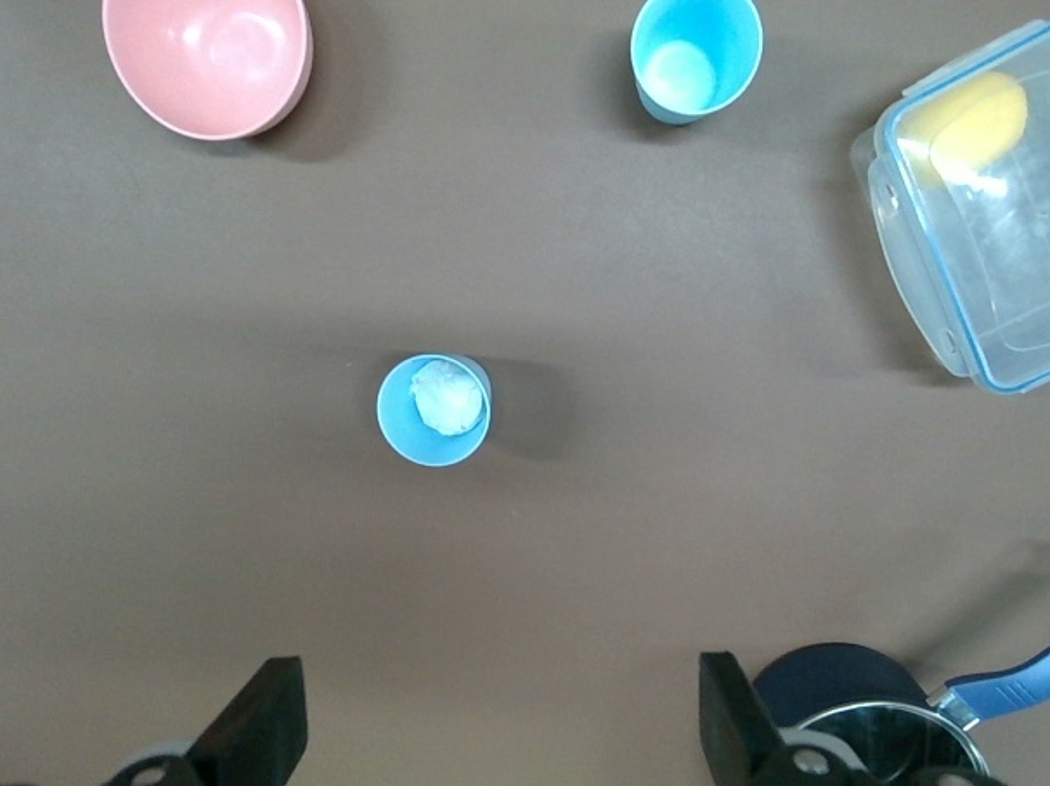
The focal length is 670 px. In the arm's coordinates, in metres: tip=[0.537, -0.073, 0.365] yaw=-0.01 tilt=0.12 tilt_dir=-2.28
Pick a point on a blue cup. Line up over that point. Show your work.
Blue cup: pixel (411, 437)
Where the gripper would land: (566, 396)
Gap right in the picture ≈ -0.110 m
Gap up in the picture ≈ -0.020 m
Picture right, in the arm's axes = (cos(yaw), sin(yaw)) = (cos(-0.01), sin(-0.01)) = (1.000, -0.010)
Picture up, in the arm's axes = (-sin(yaw), cos(yaw)) = (0.010, 1.000)
Move = gap right * picture right + gap up * picture up = -0.110 * (1.000, -0.010) + (-0.020) * (0.010, 1.000) = (-0.110, -0.019) m
Target = tip + move = (0.537, -0.073) + (-0.110, -0.019) = (0.427, -0.092) m
Length of the move = sqrt((-0.110)^2 + (-0.019)^2) = 0.112 m
Lined up before moving (within 0.02 m)? 0.112 >= 0.02, so no
